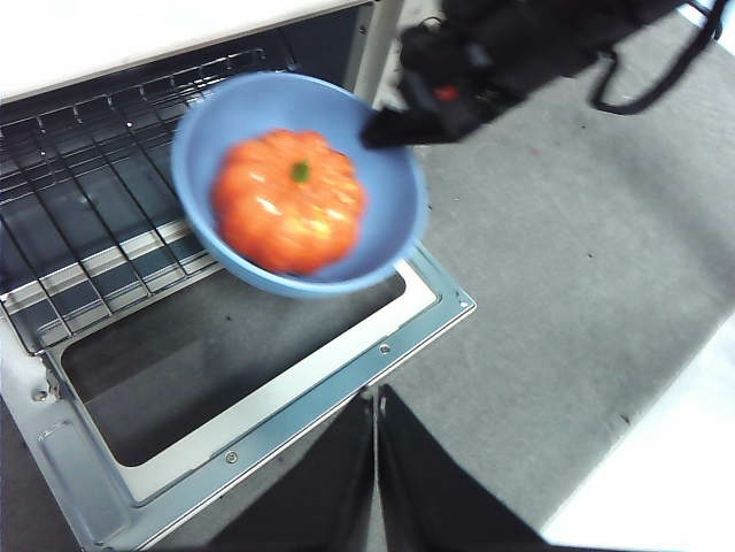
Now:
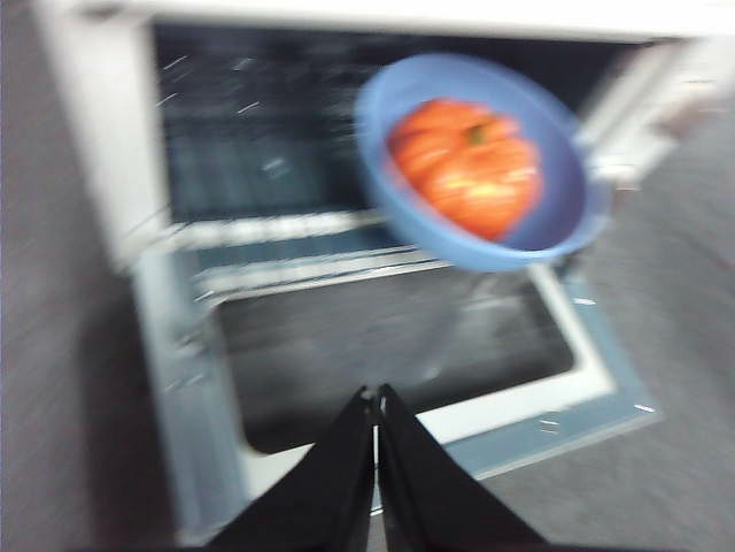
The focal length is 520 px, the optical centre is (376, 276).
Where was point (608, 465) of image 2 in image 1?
[457, 357]
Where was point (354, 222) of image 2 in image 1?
[171, 233]
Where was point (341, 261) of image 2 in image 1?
[167, 274]
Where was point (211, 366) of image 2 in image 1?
[71, 407]
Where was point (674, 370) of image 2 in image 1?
[500, 260]
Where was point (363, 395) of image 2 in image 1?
on the gripper
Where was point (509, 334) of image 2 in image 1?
hidden
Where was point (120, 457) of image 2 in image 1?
[24, 508]
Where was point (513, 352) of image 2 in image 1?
[359, 293]
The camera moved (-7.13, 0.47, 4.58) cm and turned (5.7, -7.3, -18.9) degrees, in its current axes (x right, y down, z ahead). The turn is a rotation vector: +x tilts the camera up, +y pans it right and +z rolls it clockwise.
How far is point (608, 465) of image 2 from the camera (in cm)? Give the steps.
Match in image 1: (457, 357)
Lens distortion: small
Corrected for the turn = (457, 357) rotated by (-5.7, 7.3, 18.9) degrees = (487, 447)
Disparity in x = 487 - 608 = -121 px
Pixels from centre = 487 - 376 = 111 px
Depth = (focal length · move right - pixels from centre · move ahead) / disparity = (520 · (-7.13) - 111 · 4.58) / (-121) = (-3707.6 - 508.38) / (-121) = -4215.98 / (-121) = 34.8 cm
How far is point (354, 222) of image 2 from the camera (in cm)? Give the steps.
Match in image 1: (171, 233)
Lens distortion: small
Corrected for the turn = (171, 233) rotated by (-5.7, 7.3, 18.9) degrees = (260, 234)
Disparity in x = 260 - 354 = -94 px
Pixels from centre = 260 - 376 = -116 px
Depth = (focal length · move right - pixels from centre · move ahead) / disparity = (520 · (-7.13) - (-116) · 4.58) / (-94) = (-3707.6 - (-531.28)) / (-94) = -3176.32 / (-94) = 33.8 cm
